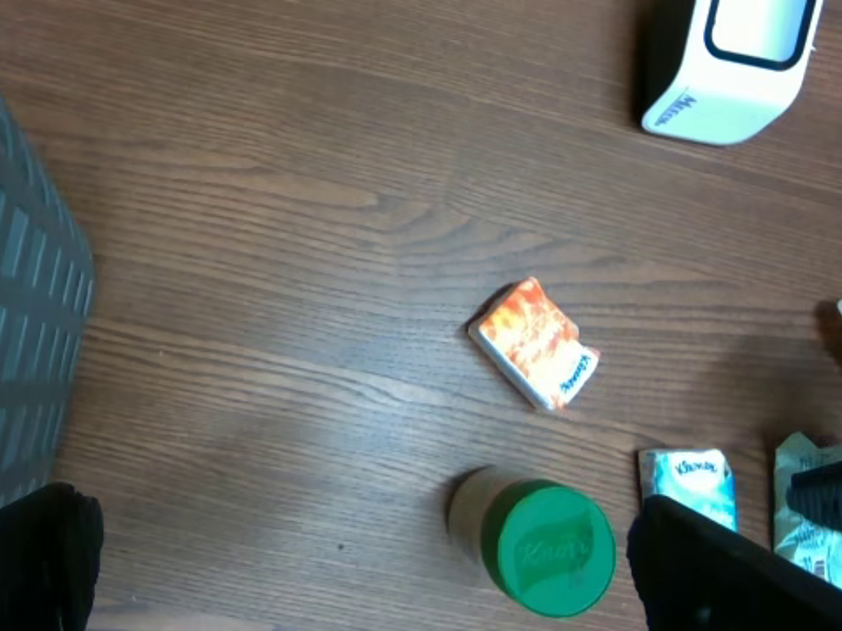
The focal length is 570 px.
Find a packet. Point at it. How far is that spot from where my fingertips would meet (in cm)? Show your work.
Where the fingertips would meet: pixel (352, 518), depth ≈ 9.5 cm
Packet: pixel (685, 474), depth ≈ 36.7 cm
Ahead = object depth - fingertip depth = 36.7 - 9.5 = 27.2 cm
Right of the fingertips ≈ 21.3 cm
Down from the fingertips ≈ 6.8 cm
Total distance = sqrt(ahead^2 + right^2 + down^2) = sqrt(27.2^2 + 21.3^2 + 6.8^2) = 35.2 cm
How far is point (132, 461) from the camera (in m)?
0.348
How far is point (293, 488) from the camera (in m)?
0.359
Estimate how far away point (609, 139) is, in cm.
42.7
